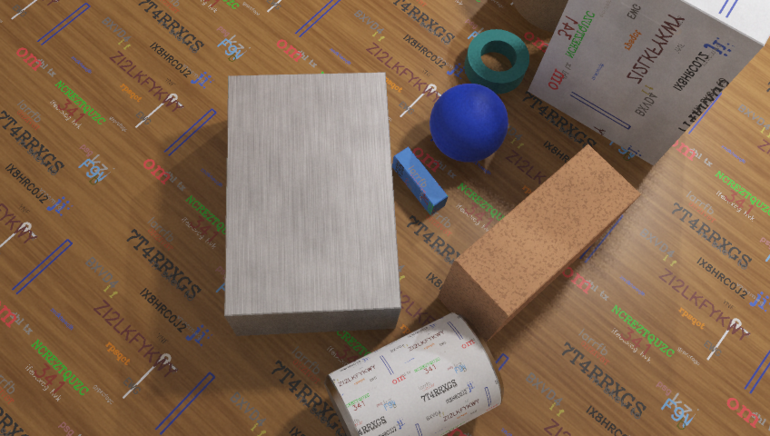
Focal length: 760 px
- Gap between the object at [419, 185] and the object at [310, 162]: 6 millimeters
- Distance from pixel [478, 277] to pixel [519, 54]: 250 millimeters
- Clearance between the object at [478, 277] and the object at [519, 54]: 104 millimeters
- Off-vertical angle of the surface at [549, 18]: 1 deg
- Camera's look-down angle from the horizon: 69 deg
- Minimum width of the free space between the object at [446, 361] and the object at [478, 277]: 8 millimeters
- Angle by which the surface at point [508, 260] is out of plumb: 90 deg
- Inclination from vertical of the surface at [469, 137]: 40 deg
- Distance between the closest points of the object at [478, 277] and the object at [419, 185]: 53 millimeters
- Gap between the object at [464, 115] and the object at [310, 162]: 37 millimeters
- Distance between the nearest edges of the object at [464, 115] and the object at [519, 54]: 23 millimeters
